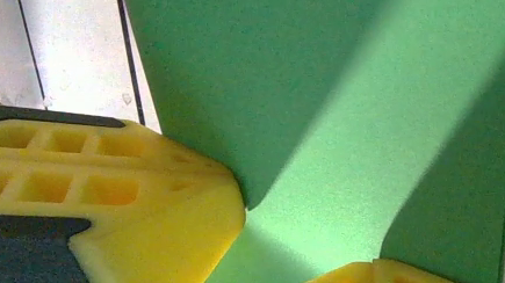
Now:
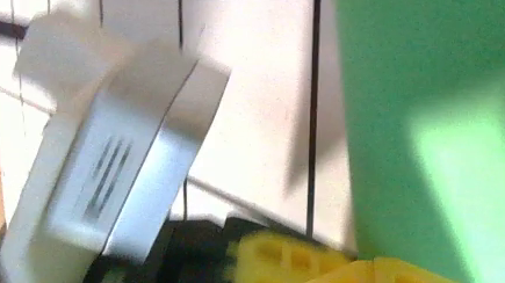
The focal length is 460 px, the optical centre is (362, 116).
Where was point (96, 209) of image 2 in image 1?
out of view
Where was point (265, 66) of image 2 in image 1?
out of view
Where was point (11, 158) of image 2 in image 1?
out of view
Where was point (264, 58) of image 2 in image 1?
out of view
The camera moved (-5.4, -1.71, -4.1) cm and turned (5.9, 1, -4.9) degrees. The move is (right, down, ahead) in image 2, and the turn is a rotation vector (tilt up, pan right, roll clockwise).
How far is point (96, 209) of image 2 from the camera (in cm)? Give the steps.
Match in image 1: out of view, so can't triangulate
Estimated depth ≈ 10.1 cm
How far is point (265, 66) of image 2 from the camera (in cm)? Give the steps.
Match in image 1: out of view, so can't triangulate
Estimated depth ≈ 19.7 cm
